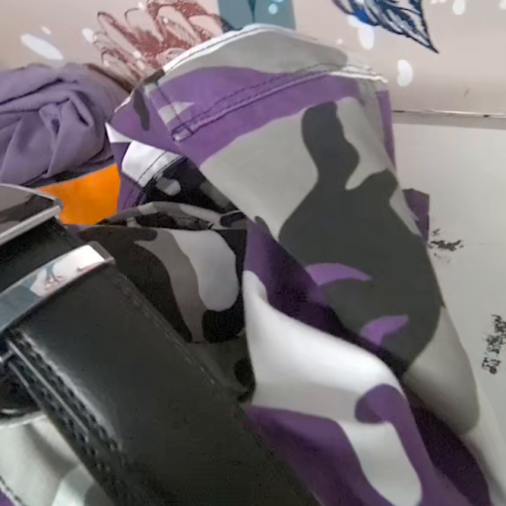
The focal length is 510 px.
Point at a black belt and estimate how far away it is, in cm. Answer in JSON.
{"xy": [213, 501], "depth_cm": 12.9}
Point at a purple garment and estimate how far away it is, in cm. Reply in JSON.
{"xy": [10, 124], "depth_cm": 56.6}
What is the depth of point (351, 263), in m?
0.19
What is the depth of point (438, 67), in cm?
52.5
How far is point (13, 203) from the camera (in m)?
0.16
